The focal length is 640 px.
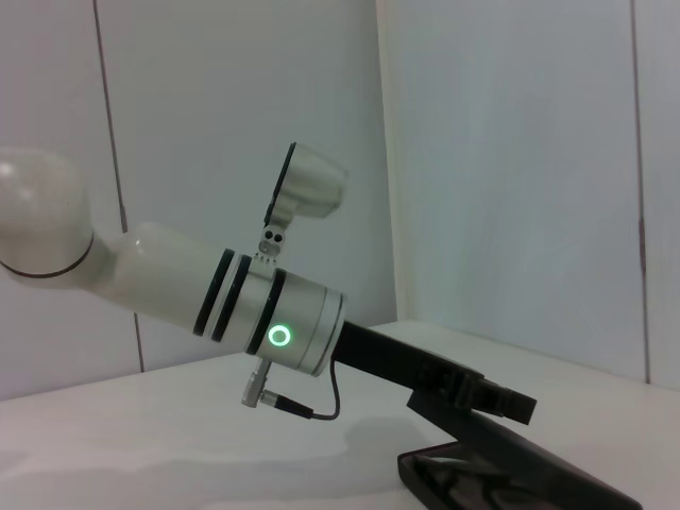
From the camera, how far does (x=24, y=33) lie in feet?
2.316

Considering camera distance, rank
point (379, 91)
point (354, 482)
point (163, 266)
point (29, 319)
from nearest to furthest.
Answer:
point (163, 266)
point (354, 482)
point (29, 319)
point (379, 91)

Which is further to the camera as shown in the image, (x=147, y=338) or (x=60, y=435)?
(x=147, y=338)

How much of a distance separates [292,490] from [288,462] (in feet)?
0.154

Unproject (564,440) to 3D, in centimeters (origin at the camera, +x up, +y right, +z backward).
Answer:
(-15.4, 18.2, -54.3)

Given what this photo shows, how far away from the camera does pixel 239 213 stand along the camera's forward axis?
0.855m

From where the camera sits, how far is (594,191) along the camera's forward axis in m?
0.649

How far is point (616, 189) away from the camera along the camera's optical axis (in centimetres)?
62.5

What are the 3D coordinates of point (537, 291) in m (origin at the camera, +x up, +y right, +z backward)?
(-0.040, 0.220, -0.747)

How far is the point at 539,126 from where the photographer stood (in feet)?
2.302

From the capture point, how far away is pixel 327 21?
0.886 meters

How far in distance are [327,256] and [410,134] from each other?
21.1cm

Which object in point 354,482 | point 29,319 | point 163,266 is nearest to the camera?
point 163,266

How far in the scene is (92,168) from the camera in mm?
758

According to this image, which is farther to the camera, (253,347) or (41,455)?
(41,455)

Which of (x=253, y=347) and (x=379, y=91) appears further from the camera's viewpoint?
(x=379, y=91)

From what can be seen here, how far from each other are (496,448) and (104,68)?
24.19 inches

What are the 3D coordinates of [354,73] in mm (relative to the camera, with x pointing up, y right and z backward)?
(261, 10, -918)

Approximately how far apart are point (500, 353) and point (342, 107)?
0.403m

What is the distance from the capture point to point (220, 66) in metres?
0.817

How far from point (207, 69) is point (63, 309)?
340mm

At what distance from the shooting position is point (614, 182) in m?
0.626

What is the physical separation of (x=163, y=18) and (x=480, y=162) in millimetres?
420
